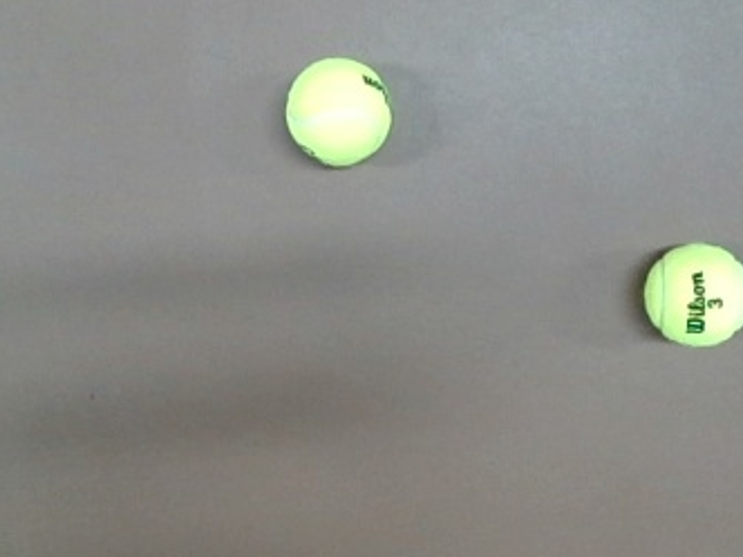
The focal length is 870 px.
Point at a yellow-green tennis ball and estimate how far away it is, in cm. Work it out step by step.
Pixel: (339, 115)
Edges: (339, 59), (339, 166)
Size in pixels = 166 − 59 = 107 px
Actual size ≈ 6.7 cm
Distance = focal length × actual size ÷ size in pixels = 870 × 6.7 ÷ 107 = 54.5 cm
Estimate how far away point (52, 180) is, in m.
0.604
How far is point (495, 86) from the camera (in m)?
0.586
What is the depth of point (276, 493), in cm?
64.1
